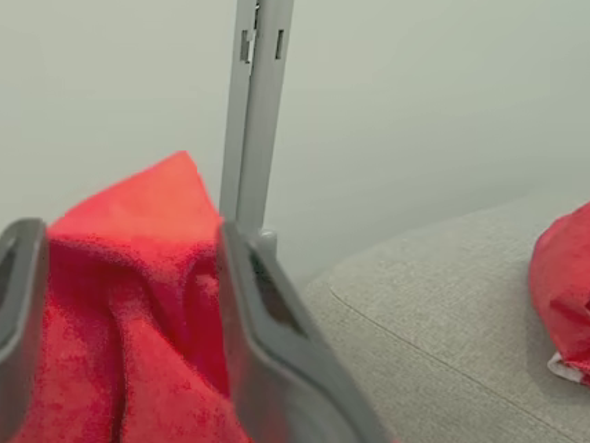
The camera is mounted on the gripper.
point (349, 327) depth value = 59.5 centimetres.
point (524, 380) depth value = 51.8 centimetres.
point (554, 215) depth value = 77.4 centimetres.
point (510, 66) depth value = 114.9 centimetres.
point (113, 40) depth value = 69.1 centimetres.
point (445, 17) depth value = 101.1 centimetres.
